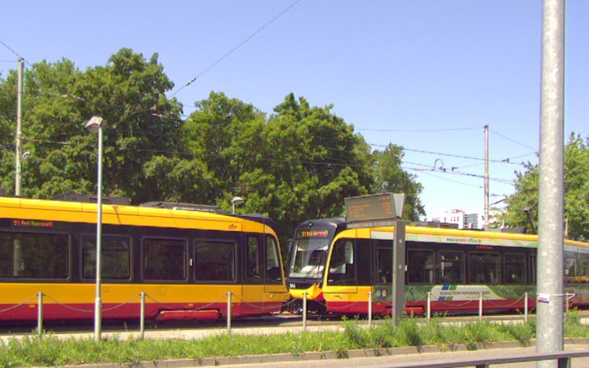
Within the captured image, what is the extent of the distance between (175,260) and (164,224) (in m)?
2.98

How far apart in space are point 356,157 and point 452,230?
121ft

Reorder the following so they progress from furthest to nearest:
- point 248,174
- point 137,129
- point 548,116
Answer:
point 248,174 → point 137,129 → point 548,116

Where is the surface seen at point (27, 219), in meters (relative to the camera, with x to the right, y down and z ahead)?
(-6.87, 0.82, 15.76)

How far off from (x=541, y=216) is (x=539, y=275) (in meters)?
0.39

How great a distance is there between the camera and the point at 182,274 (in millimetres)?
18379

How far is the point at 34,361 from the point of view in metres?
9.48

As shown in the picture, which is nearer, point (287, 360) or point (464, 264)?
point (287, 360)

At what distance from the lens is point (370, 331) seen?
46.2ft

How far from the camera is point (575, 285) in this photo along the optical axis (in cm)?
3406

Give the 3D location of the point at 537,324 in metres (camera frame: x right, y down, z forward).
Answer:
(1.66, 0.95, 4.73)

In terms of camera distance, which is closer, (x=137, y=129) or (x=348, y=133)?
(x=137, y=129)

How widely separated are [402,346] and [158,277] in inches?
286

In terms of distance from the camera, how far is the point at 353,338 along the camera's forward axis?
45.2 ft

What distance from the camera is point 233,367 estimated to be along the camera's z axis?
10.7 m

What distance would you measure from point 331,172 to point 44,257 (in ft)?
128

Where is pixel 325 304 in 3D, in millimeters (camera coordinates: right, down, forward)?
(1004, 3921, 21928)

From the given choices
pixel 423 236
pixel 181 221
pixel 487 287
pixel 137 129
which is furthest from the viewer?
pixel 137 129

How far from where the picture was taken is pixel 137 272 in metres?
17.5

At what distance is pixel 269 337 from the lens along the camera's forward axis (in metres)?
12.7

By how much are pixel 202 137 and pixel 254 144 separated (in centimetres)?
456

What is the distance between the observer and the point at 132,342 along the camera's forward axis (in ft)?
35.4
